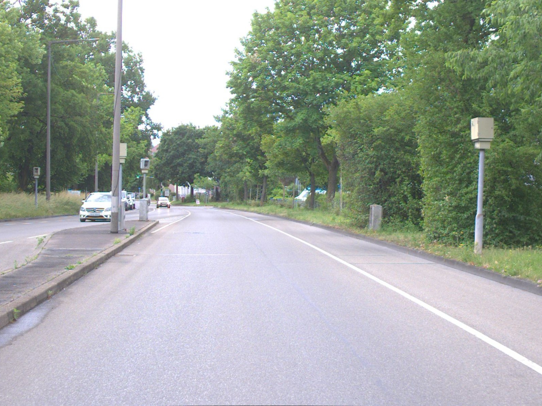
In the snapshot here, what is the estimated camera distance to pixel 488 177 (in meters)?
27.1

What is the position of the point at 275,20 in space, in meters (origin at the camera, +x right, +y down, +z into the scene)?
(0.30, -10.77, 68.84)

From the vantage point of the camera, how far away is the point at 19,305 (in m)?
13.6

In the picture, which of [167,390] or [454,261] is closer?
[167,390]

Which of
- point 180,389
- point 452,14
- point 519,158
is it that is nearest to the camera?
point 180,389

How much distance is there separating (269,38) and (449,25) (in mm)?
39780

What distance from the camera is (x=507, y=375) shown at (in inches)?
384

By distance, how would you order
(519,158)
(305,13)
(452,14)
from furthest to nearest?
(305,13) > (452,14) > (519,158)

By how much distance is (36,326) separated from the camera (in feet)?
42.0

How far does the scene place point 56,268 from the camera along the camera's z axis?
66.7 feet

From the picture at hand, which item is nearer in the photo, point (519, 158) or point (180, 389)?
point (180, 389)

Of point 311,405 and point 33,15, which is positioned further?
point 33,15

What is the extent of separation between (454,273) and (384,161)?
18.0 meters

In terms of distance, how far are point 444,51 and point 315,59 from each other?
37727mm

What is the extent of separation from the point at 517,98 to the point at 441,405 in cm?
1658

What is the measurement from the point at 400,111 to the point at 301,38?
2943 cm

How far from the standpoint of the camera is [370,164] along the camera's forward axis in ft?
133

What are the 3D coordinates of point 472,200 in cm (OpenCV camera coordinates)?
(491, -5, 2838)

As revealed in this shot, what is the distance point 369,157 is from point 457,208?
12.7 meters

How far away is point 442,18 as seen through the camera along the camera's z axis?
29.9 m

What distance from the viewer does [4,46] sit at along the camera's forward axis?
59558mm

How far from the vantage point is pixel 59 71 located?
76.0 metres

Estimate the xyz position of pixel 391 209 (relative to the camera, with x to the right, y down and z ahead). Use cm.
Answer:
(408, 22, 3919)
